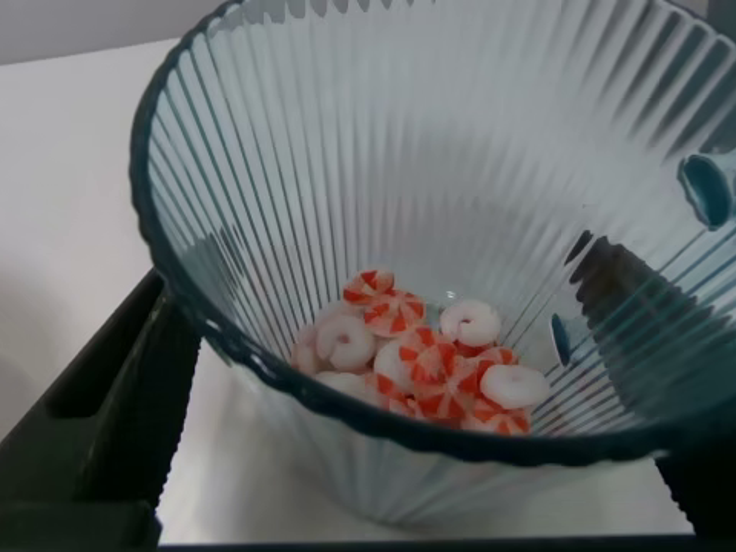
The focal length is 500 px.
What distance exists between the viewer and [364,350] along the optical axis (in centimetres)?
13.2

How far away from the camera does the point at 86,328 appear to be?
16.1 cm

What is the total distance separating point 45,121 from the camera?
0.714 feet

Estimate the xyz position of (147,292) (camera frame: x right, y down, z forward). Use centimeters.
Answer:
(-4.1, 0.3, 9.2)

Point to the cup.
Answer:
[488,138]

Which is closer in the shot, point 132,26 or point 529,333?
point 529,333

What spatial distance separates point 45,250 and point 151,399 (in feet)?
0.424

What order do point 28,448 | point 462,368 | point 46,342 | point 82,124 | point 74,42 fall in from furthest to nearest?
point 74,42, point 82,124, point 46,342, point 462,368, point 28,448

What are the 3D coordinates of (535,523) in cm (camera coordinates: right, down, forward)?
(4.5, 6.6, 13.3)

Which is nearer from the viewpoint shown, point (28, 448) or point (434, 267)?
point (28, 448)

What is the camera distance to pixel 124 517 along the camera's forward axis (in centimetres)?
6.0

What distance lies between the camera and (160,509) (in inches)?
5.18

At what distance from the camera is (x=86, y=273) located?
173 millimetres

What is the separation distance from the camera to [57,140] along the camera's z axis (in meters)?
0.211

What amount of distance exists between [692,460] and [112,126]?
235mm

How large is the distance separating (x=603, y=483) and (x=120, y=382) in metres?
0.128

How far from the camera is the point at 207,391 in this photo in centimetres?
15.0

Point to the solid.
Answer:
(427, 361)

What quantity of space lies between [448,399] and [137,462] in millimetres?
73
